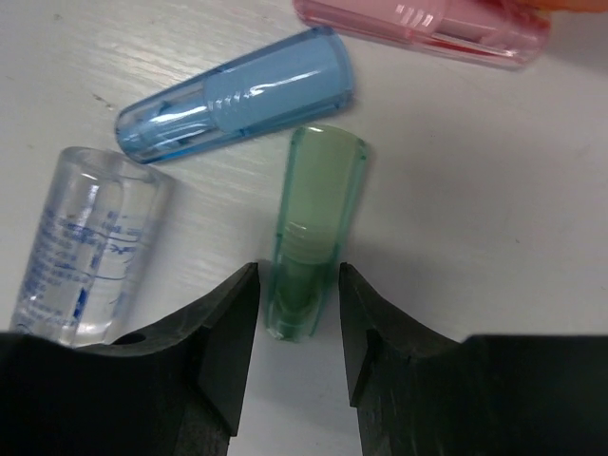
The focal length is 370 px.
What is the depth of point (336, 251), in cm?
14.1
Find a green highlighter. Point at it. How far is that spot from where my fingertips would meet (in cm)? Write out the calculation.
Where the fingertips would meet: at (297, 273), depth ≈ 14.9 cm
Green highlighter: at (318, 190), depth ≈ 12.9 cm
Forward = object depth - fingertip depth = 12.9 - 14.9 = -2.0 cm
Right of the fingertips ≈ 0.8 cm
Down from the fingertips ≈ -3.1 cm
Distance = √(forward² + right² + down²) = √((-2.0)² + 0.8² + (-3.1)²) = 3.8 cm
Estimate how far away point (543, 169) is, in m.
0.14
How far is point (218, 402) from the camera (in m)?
0.09
